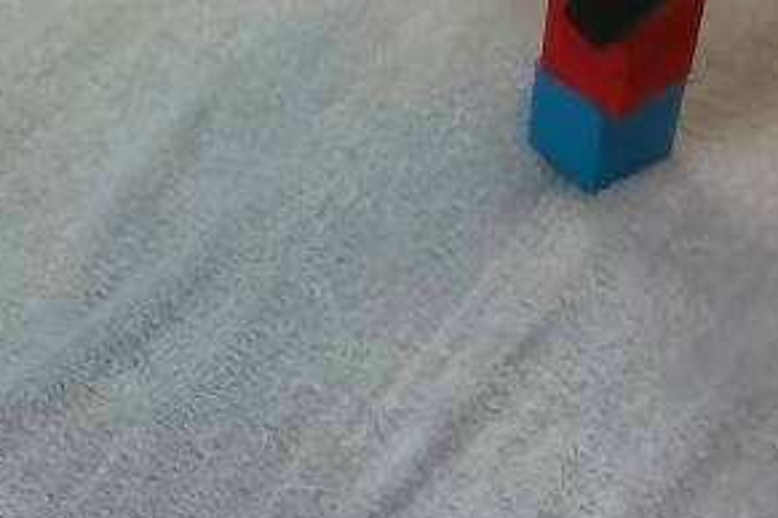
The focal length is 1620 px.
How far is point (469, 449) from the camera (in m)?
0.51
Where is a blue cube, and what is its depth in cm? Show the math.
Position in the image: (597, 148)
Opposite edges: (530, 127), (671, 142)
Apparent size = sqrt((671 - 530)^2 + (142 - 127)^2) = 142 px
True size ≈ 5.0 cm
Distance = focal length * true size / apparent size = 1620 * 5.0 / 142 = 57.0 cm
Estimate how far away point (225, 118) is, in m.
0.61
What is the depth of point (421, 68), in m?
0.62
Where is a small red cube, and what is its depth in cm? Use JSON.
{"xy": [626, 73], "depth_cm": 54.7}
